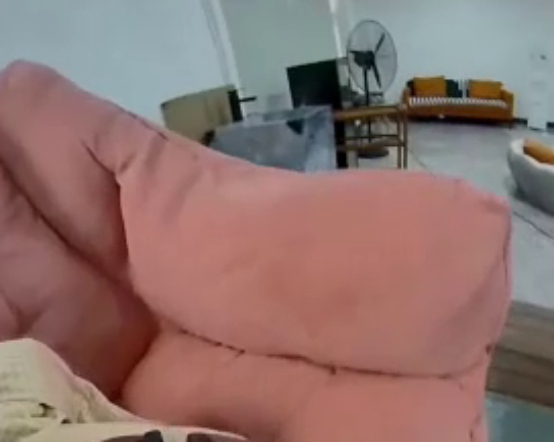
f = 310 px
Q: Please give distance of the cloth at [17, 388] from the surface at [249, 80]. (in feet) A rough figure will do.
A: Somewhere around 9 ft.
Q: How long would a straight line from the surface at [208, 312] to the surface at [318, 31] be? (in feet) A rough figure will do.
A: Looks like 15 ft.
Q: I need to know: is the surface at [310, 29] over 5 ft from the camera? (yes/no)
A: yes
